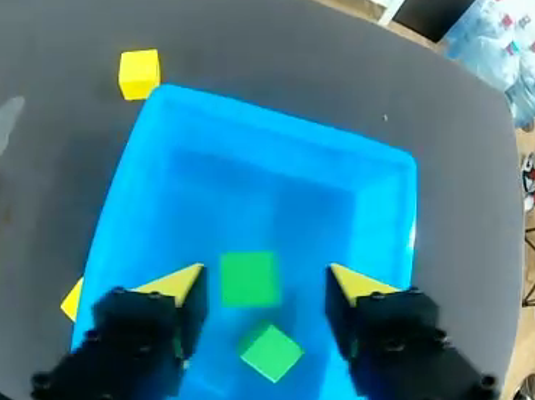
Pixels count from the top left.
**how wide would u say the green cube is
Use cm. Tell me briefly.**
Somewhere near 3.4 centimetres.

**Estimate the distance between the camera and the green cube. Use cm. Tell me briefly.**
Approximately 17.2 centimetres.

